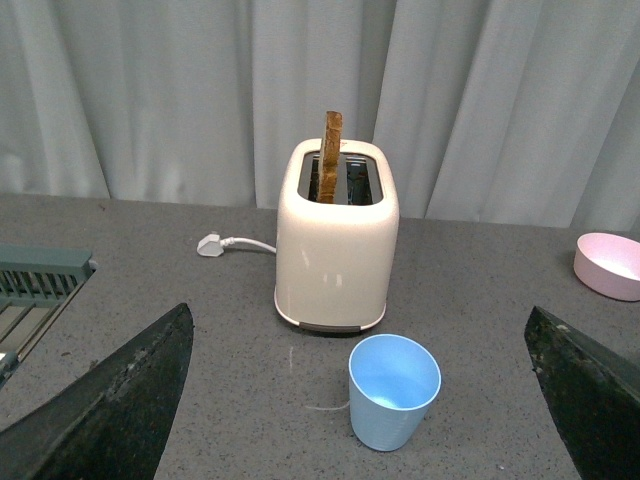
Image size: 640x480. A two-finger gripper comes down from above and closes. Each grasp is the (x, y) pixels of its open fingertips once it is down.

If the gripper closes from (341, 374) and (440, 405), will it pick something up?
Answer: Yes

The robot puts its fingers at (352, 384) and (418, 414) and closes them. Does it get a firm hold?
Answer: No

